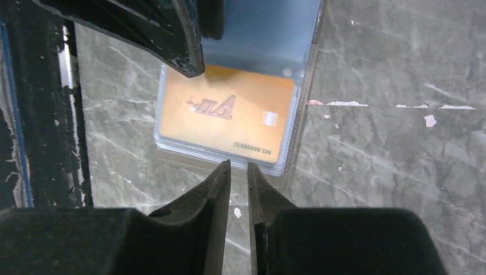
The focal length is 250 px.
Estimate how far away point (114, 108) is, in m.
0.198
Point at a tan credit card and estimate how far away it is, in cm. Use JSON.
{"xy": [227, 106], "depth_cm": 16.3}
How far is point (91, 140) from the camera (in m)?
0.209
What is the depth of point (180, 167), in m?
0.194
